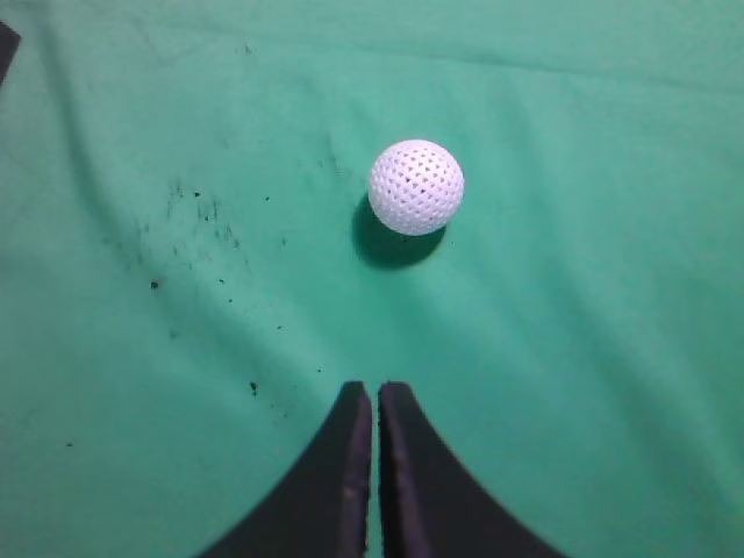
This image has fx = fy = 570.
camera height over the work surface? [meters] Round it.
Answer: 0.26 m
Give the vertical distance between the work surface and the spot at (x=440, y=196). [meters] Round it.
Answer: 0.03 m
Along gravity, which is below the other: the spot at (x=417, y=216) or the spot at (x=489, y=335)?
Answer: The spot at (x=489, y=335)
